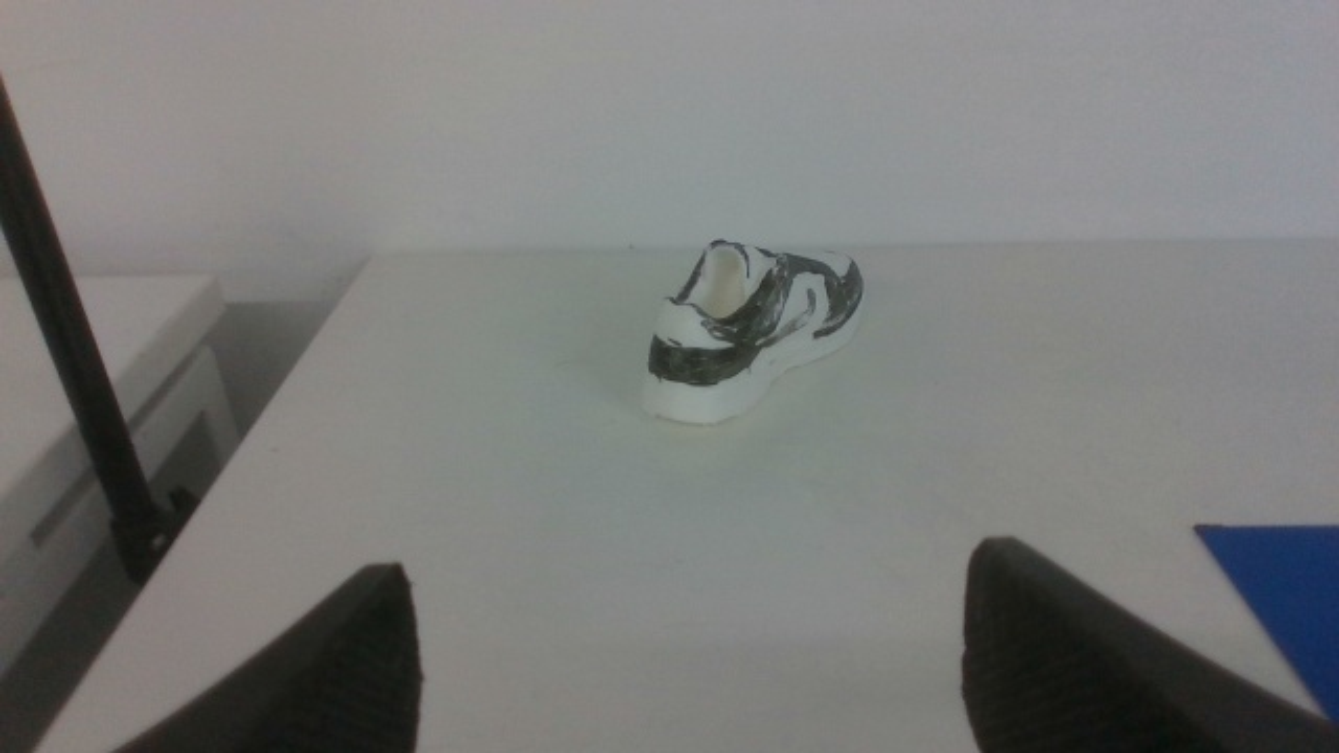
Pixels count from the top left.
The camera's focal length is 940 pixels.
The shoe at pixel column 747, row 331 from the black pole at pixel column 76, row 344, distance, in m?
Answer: 0.294
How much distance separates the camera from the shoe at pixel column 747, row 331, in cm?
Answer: 43.9
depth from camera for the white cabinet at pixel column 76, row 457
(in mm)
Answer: 455
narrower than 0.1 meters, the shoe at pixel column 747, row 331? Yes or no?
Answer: Yes.
